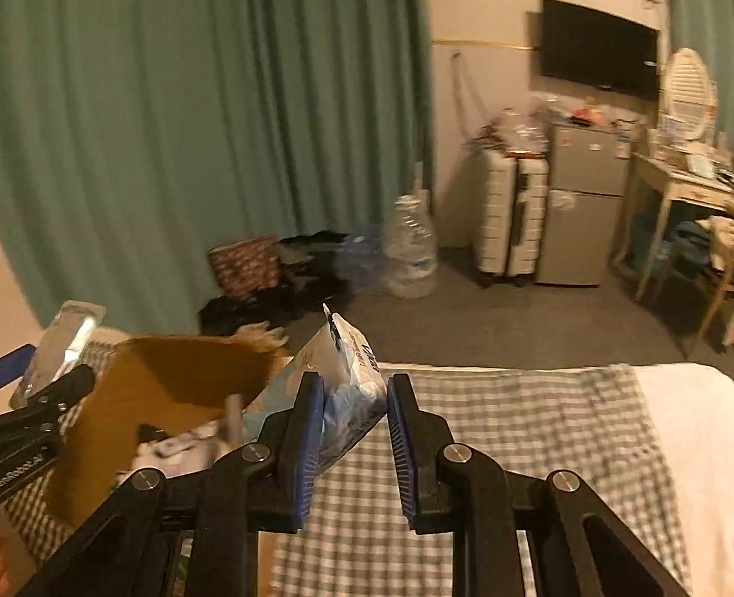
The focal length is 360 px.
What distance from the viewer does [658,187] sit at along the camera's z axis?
1.260 metres

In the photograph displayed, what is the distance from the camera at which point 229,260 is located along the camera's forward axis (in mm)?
1644

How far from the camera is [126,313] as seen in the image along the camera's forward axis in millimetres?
987

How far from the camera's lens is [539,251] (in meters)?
1.582

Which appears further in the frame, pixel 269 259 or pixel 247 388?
pixel 269 259

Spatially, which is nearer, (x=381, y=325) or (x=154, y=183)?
(x=154, y=183)

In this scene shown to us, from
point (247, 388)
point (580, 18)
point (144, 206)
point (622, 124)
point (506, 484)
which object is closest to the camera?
point (506, 484)

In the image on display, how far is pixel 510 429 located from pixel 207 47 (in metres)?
1.728

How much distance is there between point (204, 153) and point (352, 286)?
91.6 centimetres

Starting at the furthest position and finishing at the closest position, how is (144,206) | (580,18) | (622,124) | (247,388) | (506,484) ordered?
(622,124)
(580,18)
(144,206)
(247,388)
(506,484)

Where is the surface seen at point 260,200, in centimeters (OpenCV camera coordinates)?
(-59.2, -54.5, 192.7)

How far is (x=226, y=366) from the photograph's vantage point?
1.332 ft

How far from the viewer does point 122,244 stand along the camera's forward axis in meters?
0.925

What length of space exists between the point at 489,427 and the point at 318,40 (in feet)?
6.292

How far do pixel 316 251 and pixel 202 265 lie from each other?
73.6 centimetres

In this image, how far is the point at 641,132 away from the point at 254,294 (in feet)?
6.898

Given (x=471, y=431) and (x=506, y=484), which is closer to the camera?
(x=506, y=484)

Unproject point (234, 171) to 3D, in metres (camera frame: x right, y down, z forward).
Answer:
(-0.648, -0.622, 1.635)

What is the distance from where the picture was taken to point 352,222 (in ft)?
7.016

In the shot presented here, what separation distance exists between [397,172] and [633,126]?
1392 millimetres

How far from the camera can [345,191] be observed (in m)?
2.037

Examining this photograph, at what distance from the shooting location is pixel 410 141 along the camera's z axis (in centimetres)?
179.8

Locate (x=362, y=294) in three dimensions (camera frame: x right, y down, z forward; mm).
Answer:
(-19, -18, 1718)
